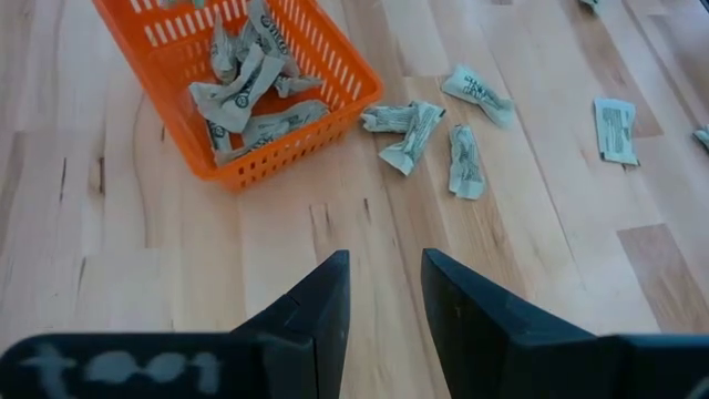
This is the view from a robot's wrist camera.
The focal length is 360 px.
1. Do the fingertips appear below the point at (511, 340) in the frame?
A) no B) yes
A
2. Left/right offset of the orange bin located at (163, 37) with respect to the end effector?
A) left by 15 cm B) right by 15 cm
A
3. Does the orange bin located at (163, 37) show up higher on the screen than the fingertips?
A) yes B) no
A
